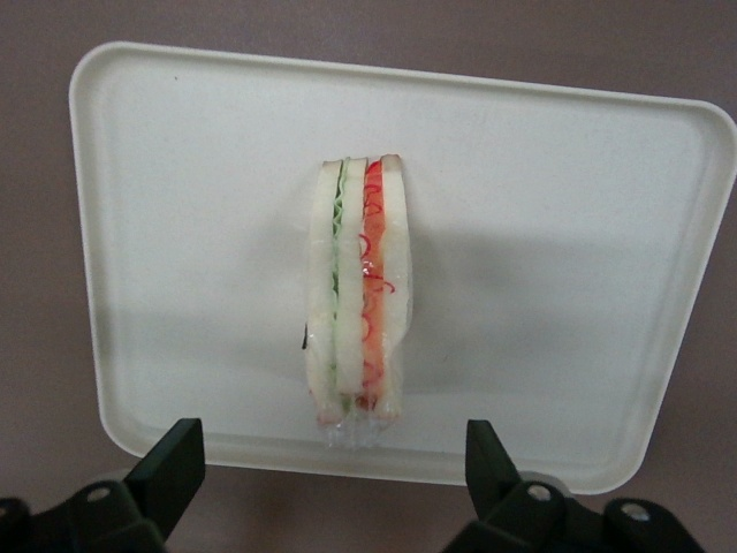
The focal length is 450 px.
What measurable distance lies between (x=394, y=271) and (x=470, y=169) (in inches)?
3.87

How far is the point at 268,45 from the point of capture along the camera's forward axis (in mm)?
247

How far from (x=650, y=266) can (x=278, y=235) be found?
0.234 metres

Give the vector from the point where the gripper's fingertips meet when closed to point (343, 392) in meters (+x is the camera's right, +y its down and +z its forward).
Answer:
(0.000, -0.003, 0.038)

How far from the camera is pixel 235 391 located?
12.16 inches

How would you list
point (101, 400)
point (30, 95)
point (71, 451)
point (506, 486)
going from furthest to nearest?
point (71, 451)
point (101, 400)
point (30, 95)
point (506, 486)

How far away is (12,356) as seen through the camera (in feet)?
1.000

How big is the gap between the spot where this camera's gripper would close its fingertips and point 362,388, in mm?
39

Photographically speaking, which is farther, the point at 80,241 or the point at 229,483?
the point at 229,483

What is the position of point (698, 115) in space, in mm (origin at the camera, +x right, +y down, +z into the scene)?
(187, -95, 254)

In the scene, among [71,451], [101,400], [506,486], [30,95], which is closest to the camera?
[506,486]

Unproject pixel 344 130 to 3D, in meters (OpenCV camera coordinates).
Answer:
(-0.016, -0.088, 0.259)

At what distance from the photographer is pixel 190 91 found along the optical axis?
0.254 meters

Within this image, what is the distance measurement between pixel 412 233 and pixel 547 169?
3.45 inches

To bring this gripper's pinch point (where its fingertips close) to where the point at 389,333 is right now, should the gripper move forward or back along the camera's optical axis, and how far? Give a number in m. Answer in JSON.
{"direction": "forward", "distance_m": 0.038}

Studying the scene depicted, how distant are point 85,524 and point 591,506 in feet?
1.150

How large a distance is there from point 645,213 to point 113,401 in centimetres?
37.0

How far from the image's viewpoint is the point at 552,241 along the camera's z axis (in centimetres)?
27.6

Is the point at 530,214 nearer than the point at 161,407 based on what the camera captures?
Yes

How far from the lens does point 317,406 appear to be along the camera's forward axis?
8.13 inches

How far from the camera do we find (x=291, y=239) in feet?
0.911

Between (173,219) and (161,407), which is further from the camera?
(161,407)

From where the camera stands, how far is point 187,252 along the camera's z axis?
281 millimetres

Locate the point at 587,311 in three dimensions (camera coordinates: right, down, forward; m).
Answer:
(0.140, 0.019, 0.289)

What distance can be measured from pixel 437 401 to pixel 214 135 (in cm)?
22.3

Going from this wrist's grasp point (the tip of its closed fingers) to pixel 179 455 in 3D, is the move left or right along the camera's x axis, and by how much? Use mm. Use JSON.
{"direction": "left", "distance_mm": 44}

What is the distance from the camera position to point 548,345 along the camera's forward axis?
0.972ft
